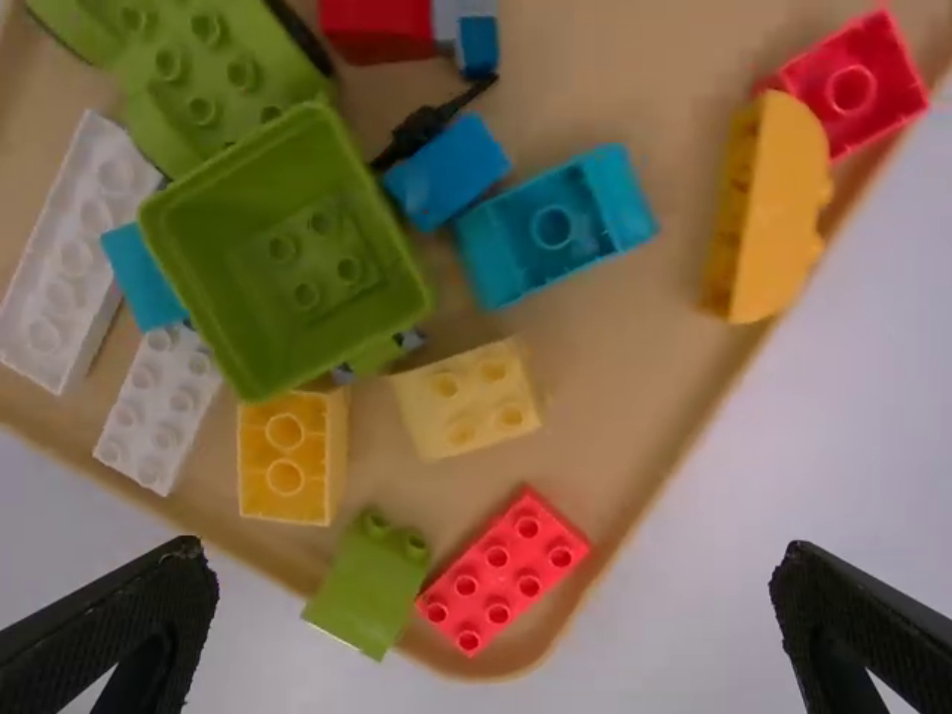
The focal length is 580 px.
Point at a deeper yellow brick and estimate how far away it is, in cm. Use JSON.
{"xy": [293, 454], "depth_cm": 19.9}
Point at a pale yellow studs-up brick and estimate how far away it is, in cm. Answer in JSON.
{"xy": [466, 400], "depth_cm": 19.1}
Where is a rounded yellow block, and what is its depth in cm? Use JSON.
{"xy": [780, 208], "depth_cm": 16.2}
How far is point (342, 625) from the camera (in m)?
0.198
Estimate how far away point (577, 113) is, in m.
0.190
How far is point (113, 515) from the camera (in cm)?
23.3
